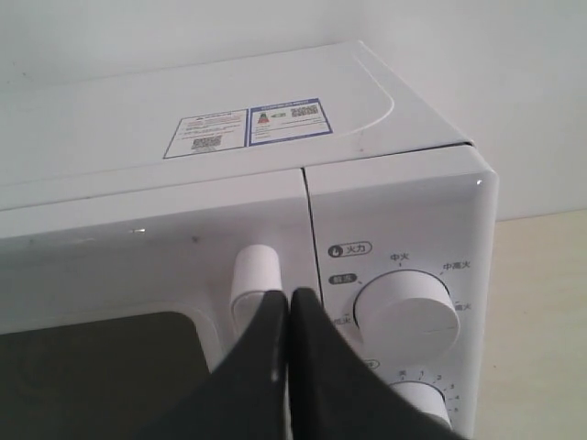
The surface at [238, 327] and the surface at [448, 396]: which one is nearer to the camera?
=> surface at [238, 327]
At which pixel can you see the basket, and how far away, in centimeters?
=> not in view
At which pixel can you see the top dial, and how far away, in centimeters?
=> [408, 307], 19.8 cm
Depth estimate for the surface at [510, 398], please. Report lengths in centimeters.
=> 37.8
